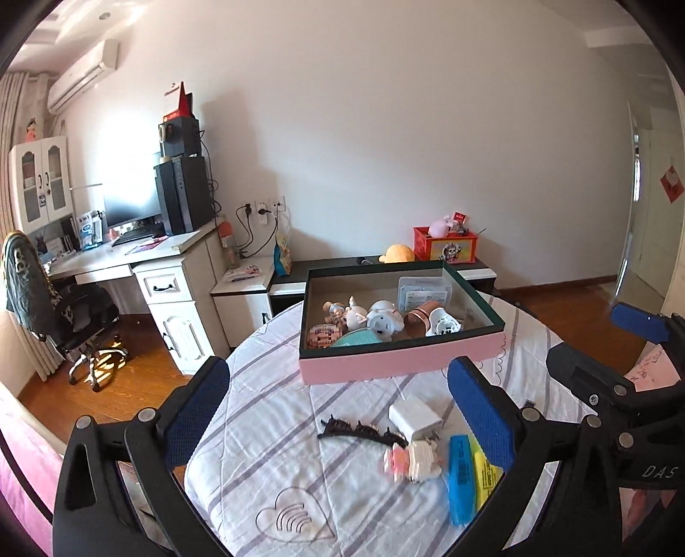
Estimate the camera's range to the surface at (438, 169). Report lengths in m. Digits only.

1.36

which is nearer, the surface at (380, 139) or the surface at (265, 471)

surface at (265, 471)

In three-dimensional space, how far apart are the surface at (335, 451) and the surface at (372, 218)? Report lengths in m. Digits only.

1.37

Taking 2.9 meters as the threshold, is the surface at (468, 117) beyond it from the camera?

no

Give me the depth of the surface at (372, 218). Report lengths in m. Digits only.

1.48

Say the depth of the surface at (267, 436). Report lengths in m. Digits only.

0.25

